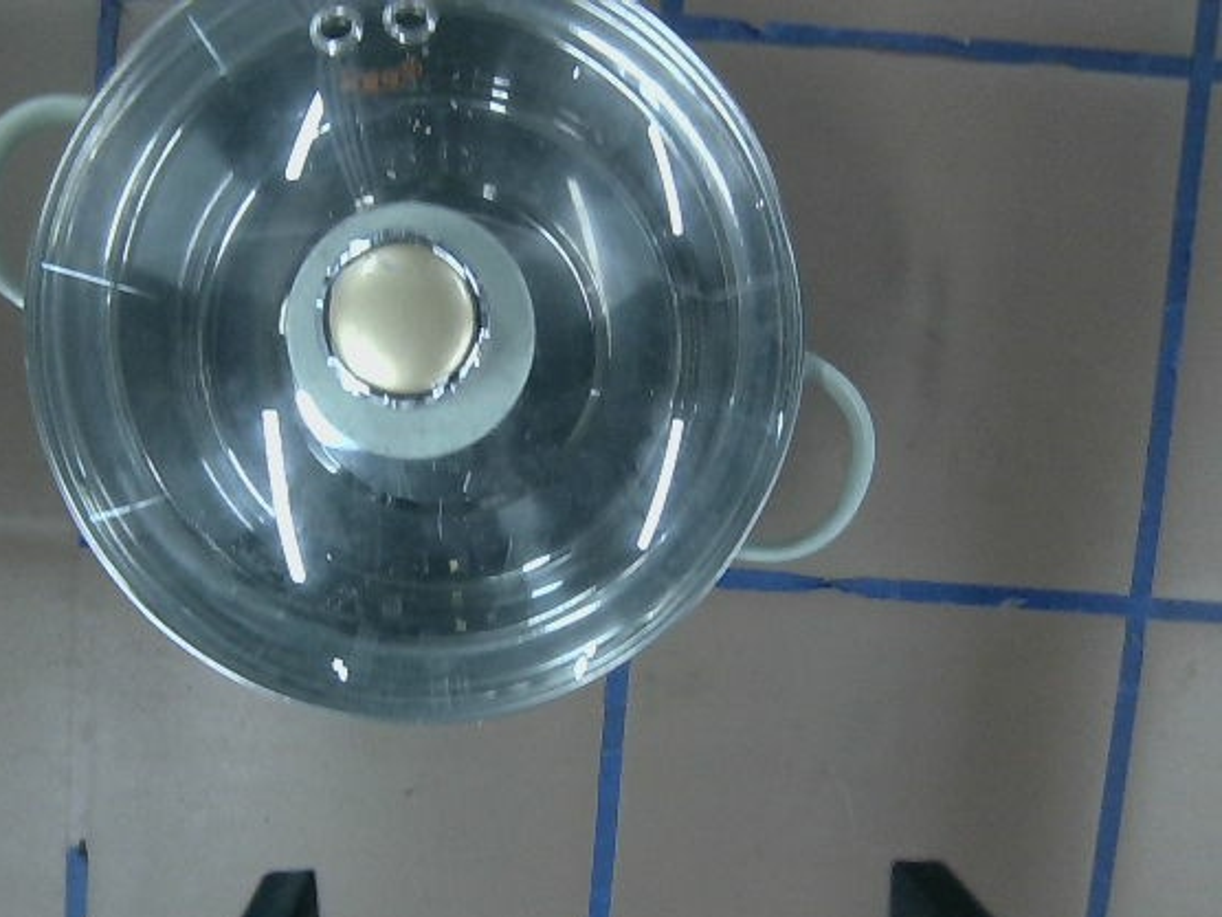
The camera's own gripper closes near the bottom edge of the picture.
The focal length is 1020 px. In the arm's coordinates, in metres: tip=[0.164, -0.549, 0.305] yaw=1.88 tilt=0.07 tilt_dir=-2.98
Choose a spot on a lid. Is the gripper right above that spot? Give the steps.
Lid: at (414, 317)
Spot straight below the gripper: (556, 685)
Error right in the image ≈ -0.037 m
Error up in the image ≈ 0.108 m
Image right, in the arm's axes = (cos(yaw), sin(yaw)) = (cos(1.88), sin(1.88)) = (-0.304, 0.953)
Image up, in the arm's axes = (-sin(yaw), cos(yaw)) = (-0.953, -0.304)
Move = error right * image right + error up * image up = -0.037 * (-0.304, 0.953) + 0.108 * (-0.953, -0.304) = (-0.092, -0.068) m
New position = tip + move = (0.164, -0.549) + (-0.092, -0.068) = (0.072, -0.617) m
Length of the move = sqrt((-0.092)^2 + (-0.068)^2) = 0.114 m
Lined up (within 0.02 m)? 0.114 >= 0.02, so no
